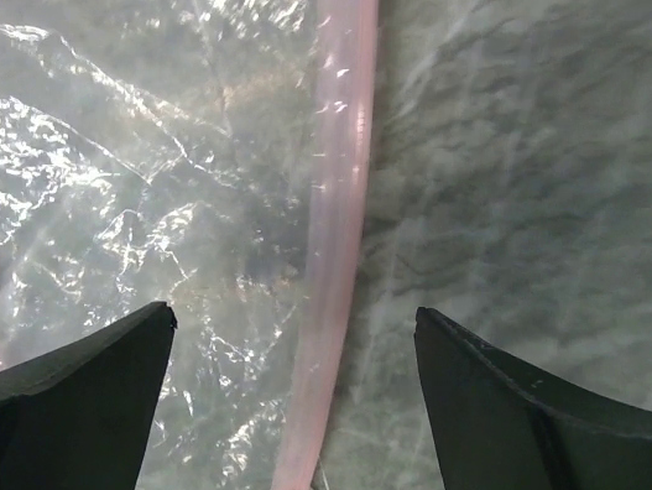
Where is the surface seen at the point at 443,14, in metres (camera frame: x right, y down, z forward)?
(0.035, -0.069, 0.148)

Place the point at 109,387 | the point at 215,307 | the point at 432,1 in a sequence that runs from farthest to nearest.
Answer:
the point at 215,307 → the point at 432,1 → the point at 109,387

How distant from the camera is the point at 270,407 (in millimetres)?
197

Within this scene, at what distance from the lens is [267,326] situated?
0.610 ft

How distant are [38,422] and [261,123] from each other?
0.379 feet

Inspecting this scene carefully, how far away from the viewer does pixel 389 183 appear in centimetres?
16.5

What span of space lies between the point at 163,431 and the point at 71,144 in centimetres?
12.5

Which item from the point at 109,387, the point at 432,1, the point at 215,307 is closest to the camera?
the point at 109,387

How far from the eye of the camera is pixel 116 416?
0.10m

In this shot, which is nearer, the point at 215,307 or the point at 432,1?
the point at 432,1

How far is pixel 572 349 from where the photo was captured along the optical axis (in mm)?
175

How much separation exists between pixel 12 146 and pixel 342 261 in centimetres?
12.9

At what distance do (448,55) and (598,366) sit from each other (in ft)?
0.40

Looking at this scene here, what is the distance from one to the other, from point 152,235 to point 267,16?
87mm

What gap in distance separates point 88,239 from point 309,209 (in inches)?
3.44

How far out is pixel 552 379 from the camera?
0.304 ft

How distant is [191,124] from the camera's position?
6.54 inches

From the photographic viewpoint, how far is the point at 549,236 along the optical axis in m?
0.17

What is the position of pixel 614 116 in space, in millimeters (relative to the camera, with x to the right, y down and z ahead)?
(89, -39, 152)

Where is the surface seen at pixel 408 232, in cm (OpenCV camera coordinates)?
(2.9, -0.4, 16.9)

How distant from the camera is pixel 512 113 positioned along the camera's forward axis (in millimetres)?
155

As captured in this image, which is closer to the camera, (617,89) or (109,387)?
(109,387)

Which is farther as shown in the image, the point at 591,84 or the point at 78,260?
the point at 78,260
